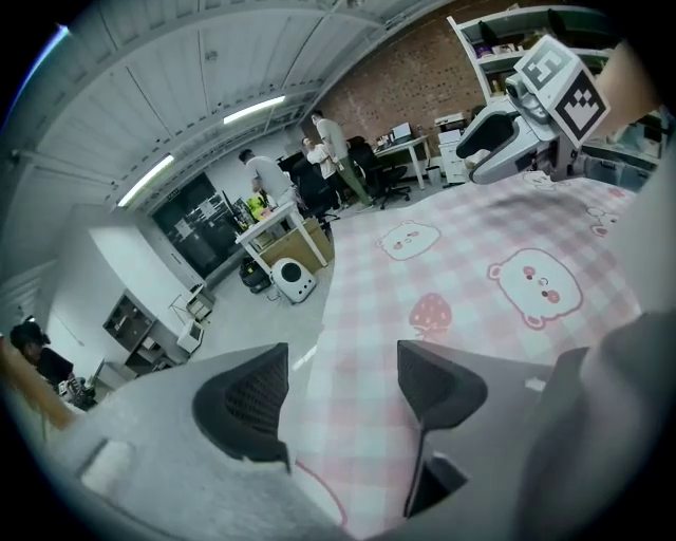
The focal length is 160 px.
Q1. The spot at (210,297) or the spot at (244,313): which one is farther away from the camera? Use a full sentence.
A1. Ranking the spot at (210,297) and the spot at (244,313) by depth, the farther comes out as the spot at (210,297).

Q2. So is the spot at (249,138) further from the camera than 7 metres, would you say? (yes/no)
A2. no

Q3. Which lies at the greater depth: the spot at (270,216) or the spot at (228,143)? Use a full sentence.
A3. Of the two, the spot at (270,216) and the spot at (228,143), the farther is the spot at (228,143).

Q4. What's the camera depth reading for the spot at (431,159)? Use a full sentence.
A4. The depth of the spot at (431,159) is 2.19 metres.

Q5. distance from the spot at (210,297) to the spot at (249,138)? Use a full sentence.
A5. The straight-line distance between the spot at (210,297) and the spot at (249,138) is 3.70 metres.

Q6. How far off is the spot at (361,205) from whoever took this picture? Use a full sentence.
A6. The photo places the spot at (361,205) at a depth of 2.81 metres.

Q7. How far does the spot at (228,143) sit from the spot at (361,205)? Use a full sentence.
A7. The distance of the spot at (361,205) from the spot at (228,143) is about 3.43 metres.

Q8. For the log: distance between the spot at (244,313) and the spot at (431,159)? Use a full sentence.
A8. The distance from the spot at (244,313) to the spot at (431,159) is 3.66 metres.

